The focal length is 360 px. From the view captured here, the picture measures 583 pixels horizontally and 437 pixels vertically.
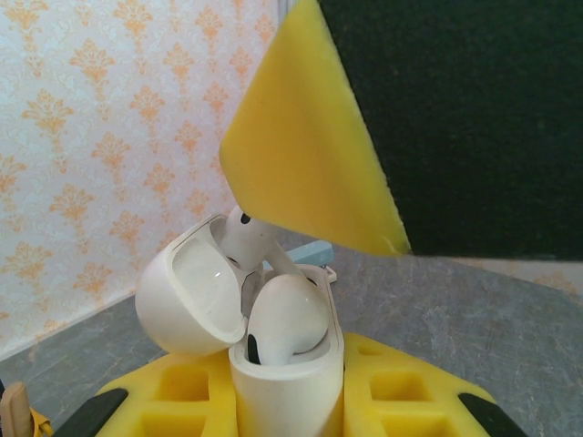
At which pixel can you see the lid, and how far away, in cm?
(187,300), 6.3 cm

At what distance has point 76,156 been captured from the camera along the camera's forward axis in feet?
1.642

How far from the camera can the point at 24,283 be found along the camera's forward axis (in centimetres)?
48.0

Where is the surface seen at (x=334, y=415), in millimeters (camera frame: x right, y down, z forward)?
(9, 38, 68)

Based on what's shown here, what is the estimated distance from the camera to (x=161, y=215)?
63.0 cm

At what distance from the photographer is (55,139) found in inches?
18.74

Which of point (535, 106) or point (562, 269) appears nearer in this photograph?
point (535, 106)

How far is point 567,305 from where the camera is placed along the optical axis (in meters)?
0.512

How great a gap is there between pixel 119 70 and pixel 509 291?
2.220 feet

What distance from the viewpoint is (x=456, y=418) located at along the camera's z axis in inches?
2.35

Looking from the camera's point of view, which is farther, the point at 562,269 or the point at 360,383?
the point at 562,269

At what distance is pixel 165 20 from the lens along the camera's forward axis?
22.10 inches

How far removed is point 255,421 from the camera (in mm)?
67

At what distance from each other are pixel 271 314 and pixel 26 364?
50.9 centimetres

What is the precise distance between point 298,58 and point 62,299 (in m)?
0.600

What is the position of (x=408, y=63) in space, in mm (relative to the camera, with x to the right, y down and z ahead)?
(14, -18, 41)

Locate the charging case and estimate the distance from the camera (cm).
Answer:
(287, 387), 6.3 cm

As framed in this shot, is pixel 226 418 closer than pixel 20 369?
Yes

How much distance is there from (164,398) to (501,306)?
56.3cm
